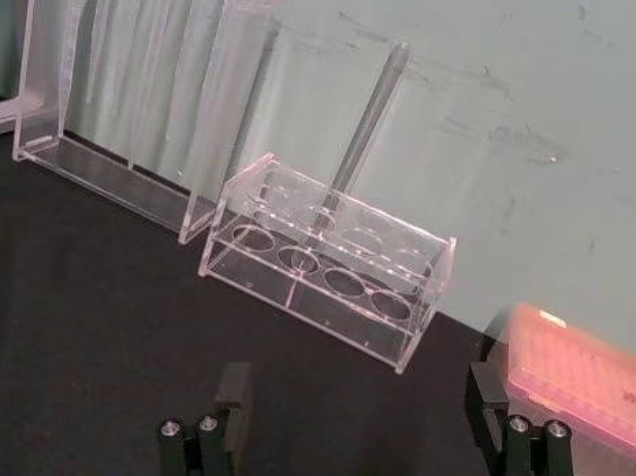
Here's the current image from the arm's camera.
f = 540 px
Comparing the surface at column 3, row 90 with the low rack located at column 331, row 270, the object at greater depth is the surface at column 3, row 90.
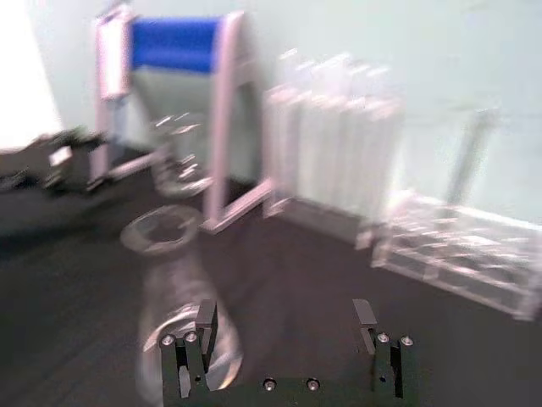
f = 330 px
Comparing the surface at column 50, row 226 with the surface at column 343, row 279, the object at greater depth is the surface at column 50, row 226.
